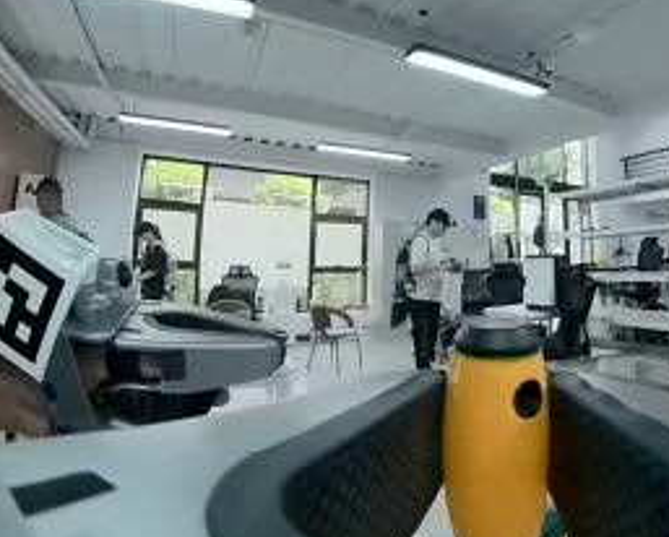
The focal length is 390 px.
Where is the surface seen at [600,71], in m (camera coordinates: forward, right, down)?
(2.677, 2.287, -1.755)

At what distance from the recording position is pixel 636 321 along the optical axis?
8.936ft

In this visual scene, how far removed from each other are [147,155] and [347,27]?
484.3 cm

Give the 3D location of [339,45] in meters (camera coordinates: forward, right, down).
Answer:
(3.039, -0.059, -1.809)

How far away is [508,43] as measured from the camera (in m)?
2.57

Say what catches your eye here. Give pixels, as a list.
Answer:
- orange plastic-handled screwdriver [498,470]

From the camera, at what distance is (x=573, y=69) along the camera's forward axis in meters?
2.74

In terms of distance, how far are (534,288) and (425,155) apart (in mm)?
2839

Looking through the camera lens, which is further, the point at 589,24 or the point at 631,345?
the point at 631,345

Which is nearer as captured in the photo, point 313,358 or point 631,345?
point 631,345

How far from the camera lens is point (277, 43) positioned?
3.13 m

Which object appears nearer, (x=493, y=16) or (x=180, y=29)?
(x=493, y=16)

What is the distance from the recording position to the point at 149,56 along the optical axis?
142.08 inches

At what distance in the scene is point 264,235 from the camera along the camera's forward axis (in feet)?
21.57

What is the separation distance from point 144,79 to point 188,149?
2.29m

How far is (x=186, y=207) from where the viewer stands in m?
6.48

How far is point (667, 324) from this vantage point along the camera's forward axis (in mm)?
2386

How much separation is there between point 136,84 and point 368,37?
9.311 ft
